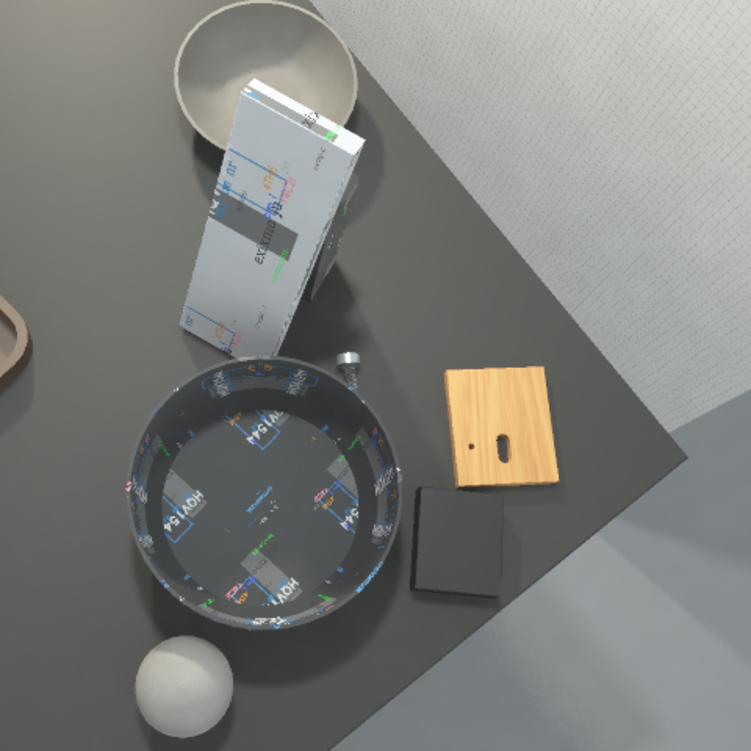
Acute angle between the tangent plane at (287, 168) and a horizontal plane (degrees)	69
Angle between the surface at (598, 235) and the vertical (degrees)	0
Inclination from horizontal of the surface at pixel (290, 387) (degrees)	75
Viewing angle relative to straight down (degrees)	19
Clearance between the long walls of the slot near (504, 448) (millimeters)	11
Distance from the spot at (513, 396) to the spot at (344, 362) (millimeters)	138
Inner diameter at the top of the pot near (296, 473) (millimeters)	184
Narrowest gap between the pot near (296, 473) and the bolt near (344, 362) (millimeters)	24
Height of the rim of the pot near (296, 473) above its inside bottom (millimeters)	76
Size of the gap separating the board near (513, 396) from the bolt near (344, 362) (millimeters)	69
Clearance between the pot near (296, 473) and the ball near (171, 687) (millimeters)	16
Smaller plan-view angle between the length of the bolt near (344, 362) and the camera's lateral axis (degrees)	83
